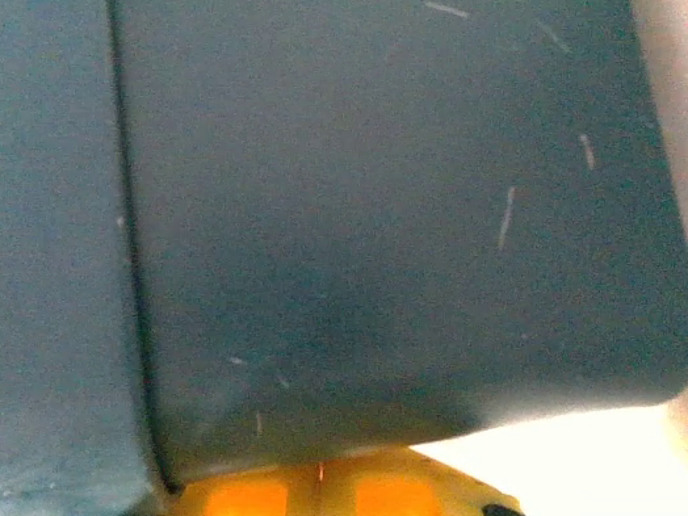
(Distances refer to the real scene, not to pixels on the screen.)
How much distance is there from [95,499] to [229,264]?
0.029m

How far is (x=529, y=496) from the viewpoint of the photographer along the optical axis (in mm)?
128

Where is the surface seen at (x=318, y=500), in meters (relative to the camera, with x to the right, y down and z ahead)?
(-0.003, 0.031, 0.065)

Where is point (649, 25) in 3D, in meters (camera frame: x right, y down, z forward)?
(0.038, -0.029, 0.065)

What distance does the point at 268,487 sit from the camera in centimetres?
7.1

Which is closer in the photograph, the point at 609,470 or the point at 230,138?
the point at 230,138

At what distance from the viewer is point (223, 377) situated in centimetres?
5.3

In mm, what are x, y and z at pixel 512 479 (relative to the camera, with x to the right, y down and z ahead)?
(44, 58, 136)

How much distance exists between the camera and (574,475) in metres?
0.107

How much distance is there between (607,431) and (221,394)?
7.4 cm

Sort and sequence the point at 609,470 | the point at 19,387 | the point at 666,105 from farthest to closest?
the point at 609,470, the point at 666,105, the point at 19,387

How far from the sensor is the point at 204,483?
2.65 inches

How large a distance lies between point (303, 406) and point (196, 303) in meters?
0.016

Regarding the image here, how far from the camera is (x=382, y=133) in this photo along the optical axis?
0.183ft

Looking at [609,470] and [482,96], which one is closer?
[482,96]

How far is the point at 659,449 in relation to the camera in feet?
0.269

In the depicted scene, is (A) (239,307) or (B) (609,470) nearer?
(A) (239,307)

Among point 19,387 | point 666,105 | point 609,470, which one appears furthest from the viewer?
point 609,470

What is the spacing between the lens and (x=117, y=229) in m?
0.051

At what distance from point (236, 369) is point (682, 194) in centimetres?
6.0

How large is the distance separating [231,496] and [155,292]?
35mm

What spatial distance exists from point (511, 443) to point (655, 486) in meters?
0.049

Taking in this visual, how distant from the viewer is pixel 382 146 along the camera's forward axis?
5.6cm
